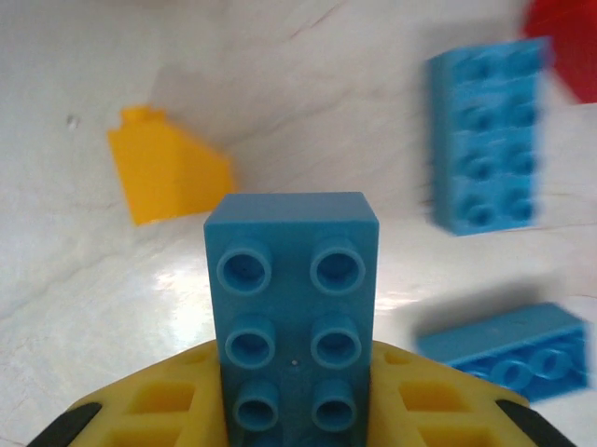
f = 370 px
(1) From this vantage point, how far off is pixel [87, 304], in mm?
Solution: 147 millimetres
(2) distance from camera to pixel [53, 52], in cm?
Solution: 12.4 centimetres
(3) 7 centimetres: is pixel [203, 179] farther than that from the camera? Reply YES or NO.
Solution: YES
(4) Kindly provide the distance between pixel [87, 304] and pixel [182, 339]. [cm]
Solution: 4.1 centimetres
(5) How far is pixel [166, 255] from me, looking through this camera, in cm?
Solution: 14.5 centimetres
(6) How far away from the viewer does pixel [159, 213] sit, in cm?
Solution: 10.9 centimetres
